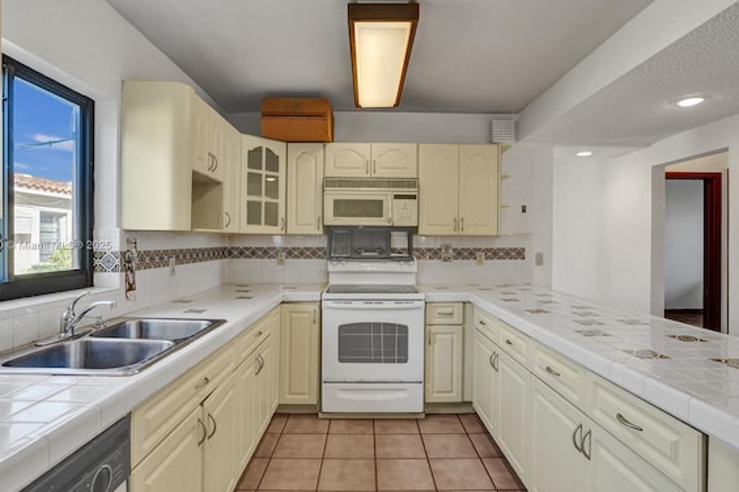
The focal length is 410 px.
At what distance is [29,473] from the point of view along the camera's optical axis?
74cm

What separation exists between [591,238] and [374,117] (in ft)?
11.1

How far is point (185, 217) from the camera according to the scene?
2054 millimetres

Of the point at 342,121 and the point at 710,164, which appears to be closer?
the point at 342,121

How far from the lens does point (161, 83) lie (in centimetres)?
202

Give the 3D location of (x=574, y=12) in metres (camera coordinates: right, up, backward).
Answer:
(0.98, 1.12, -1.98)

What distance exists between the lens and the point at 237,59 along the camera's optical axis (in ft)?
8.33

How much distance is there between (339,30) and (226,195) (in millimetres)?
1244

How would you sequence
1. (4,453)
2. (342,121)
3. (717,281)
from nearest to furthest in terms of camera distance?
(4,453), (342,121), (717,281)

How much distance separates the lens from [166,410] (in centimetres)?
127

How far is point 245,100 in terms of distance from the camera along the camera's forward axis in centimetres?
327

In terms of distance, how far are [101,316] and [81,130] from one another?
90cm

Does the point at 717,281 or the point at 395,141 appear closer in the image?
the point at 395,141

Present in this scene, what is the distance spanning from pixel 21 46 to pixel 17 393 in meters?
1.24

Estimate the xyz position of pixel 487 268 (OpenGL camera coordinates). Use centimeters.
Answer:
(105, -21, -368)

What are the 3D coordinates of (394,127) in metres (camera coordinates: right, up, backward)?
(0.22, 1.04, -3.59)

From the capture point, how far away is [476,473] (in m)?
2.31

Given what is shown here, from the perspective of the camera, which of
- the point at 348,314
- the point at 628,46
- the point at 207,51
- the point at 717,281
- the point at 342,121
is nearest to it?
the point at 628,46

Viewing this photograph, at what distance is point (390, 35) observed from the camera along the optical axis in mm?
2036

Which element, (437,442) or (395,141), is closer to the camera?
(437,442)

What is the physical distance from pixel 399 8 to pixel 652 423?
1.86m

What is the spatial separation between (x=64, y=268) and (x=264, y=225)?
1.46 meters

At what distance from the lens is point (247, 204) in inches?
118
